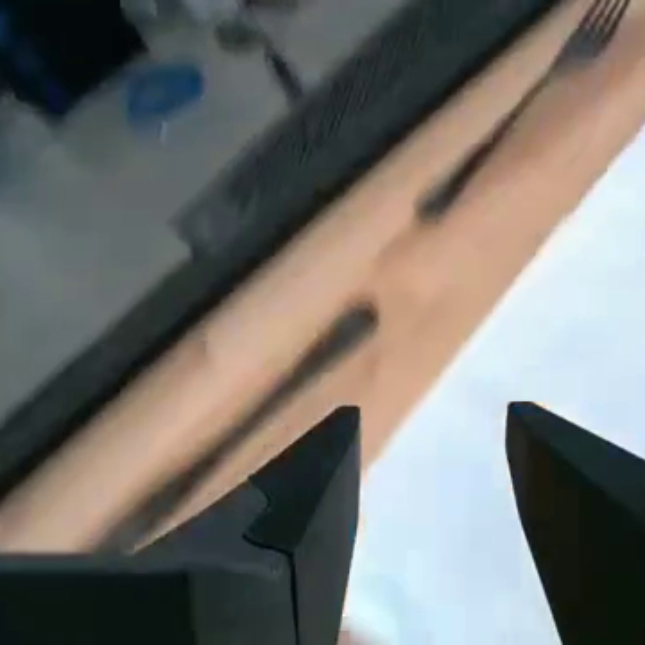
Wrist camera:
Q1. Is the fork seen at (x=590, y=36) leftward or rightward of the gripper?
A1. right

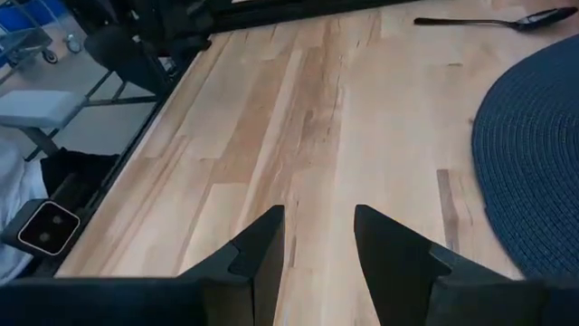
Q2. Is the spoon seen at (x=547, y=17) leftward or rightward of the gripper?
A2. right

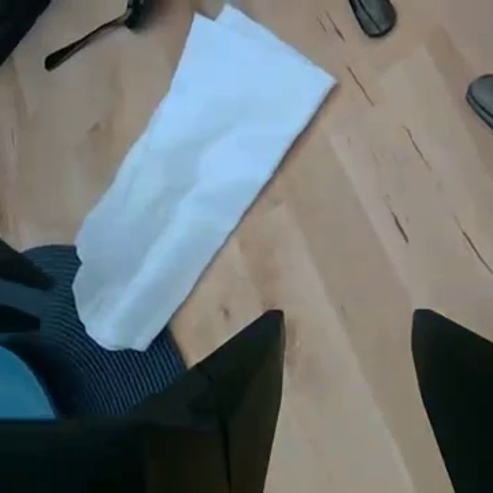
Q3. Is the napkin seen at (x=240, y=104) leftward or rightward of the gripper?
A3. left

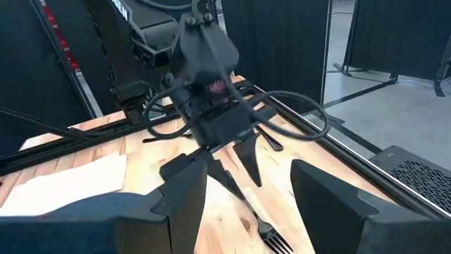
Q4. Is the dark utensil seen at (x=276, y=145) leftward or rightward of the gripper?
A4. right

